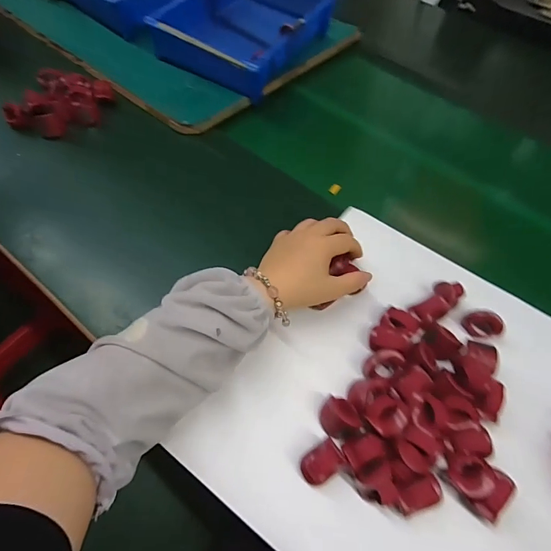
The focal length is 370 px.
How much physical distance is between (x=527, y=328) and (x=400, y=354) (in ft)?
0.64

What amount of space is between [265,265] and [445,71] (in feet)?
3.87

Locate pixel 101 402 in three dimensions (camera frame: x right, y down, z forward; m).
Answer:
(-0.126, 0.092, 0.269)

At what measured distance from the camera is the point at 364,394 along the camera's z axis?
351 mm

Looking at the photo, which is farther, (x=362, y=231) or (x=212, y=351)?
(x=362, y=231)

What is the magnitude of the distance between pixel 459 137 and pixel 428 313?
1109 millimetres

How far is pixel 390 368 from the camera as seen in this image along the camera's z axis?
391 mm

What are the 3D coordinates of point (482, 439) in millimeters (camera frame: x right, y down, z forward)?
(187, 149, 337)

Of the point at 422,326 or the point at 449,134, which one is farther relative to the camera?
the point at 449,134

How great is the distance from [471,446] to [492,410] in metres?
0.05

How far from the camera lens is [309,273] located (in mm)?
384

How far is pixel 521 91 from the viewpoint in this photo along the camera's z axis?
1.08 meters

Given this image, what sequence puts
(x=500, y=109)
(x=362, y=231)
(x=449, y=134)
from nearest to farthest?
(x=362, y=231) → (x=500, y=109) → (x=449, y=134)

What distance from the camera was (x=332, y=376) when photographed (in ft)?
1.30

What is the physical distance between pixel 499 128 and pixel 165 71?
3.334 ft

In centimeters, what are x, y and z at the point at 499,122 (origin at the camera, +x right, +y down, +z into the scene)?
(70.2, -48.0, 116.4)

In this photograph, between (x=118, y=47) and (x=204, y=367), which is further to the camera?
(x=118, y=47)

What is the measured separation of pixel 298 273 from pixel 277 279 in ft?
0.08

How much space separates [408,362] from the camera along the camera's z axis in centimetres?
37.5

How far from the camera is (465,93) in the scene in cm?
119.7

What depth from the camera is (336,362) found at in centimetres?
39.9

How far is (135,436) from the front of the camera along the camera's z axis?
29.1cm

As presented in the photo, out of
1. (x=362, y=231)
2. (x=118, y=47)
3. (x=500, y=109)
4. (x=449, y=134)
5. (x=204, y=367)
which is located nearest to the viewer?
(x=204, y=367)
